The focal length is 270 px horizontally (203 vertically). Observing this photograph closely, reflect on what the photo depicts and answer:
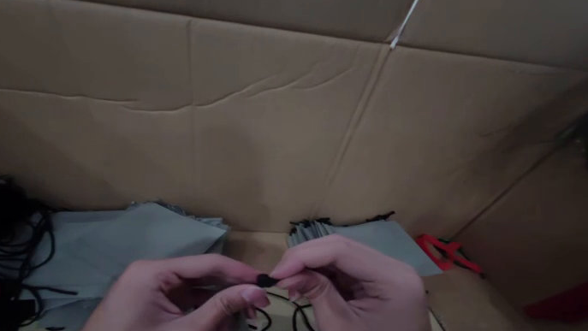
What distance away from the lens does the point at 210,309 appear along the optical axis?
0.449 feet

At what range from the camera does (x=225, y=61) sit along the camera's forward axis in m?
0.400

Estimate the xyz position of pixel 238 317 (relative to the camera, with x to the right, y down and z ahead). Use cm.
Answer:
(-3.8, 14.0, 16.0)

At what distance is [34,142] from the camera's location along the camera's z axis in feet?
1.321

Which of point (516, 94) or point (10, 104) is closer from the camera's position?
point (10, 104)

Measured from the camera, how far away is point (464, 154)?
538 millimetres

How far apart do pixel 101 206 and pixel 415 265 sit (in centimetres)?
60.1

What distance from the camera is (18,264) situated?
0.312m

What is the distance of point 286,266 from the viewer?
0.150m

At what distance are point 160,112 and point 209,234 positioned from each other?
256mm

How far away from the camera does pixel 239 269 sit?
0.534ft

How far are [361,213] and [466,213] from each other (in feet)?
0.792

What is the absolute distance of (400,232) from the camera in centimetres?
55.7

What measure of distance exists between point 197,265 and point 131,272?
37 millimetres

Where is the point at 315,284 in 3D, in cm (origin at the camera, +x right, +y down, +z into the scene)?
(1.5, 9.8, 15.5)

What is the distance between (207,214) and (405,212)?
1.419 feet

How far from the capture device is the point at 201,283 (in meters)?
0.173

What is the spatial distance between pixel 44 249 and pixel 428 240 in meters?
0.774

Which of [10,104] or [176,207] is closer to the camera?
[10,104]

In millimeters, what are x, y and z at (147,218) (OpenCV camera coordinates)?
(-258, 119, 443)
